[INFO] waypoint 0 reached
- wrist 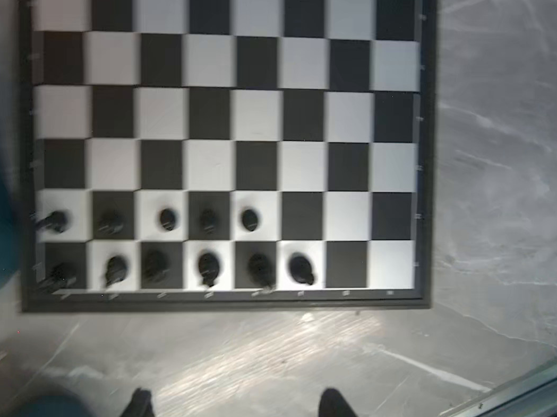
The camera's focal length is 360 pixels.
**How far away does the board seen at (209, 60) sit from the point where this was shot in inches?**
10.3 inches

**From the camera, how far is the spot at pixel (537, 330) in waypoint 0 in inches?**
13.5 inches

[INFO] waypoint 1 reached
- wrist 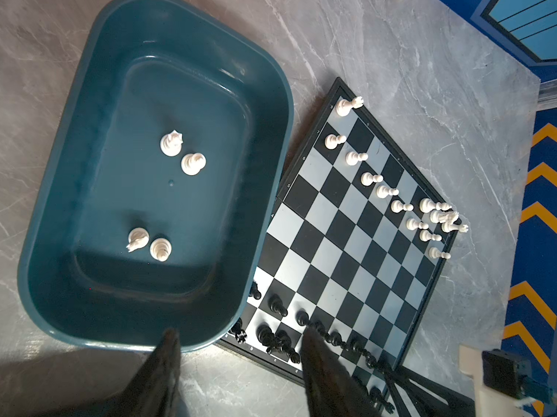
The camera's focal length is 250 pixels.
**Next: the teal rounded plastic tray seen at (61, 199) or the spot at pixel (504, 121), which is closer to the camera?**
the teal rounded plastic tray seen at (61, 199)

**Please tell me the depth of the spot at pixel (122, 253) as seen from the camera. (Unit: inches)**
8.5 inches

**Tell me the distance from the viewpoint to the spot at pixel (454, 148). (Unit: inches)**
18.6 inches

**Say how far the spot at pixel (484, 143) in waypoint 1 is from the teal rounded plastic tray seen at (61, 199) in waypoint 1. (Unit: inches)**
25.6 inches

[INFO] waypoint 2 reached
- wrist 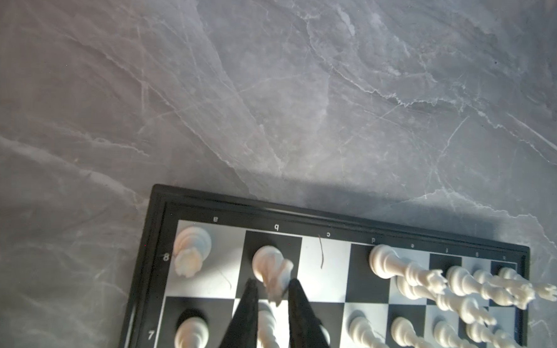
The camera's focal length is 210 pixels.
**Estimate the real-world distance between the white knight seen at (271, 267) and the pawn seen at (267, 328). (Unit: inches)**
1.3 inches

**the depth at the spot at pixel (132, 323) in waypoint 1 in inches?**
7.6 inches

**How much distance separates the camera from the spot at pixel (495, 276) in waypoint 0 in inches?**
13.1 inches

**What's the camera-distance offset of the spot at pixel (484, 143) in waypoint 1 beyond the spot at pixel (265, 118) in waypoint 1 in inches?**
10.3 inches

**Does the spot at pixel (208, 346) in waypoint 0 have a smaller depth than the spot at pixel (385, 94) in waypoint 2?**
no

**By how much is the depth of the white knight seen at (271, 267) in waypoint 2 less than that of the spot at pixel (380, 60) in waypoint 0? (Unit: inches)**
7.1 inches

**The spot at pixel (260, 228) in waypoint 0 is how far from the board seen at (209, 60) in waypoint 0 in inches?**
4.9 inches

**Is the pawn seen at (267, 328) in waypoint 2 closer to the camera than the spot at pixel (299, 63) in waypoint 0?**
yes

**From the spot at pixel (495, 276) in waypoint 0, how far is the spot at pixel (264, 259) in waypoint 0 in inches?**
8.1 inches

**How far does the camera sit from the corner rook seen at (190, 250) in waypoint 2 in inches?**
3.4 inches

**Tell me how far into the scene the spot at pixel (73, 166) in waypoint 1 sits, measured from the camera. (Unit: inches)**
6.6 inches

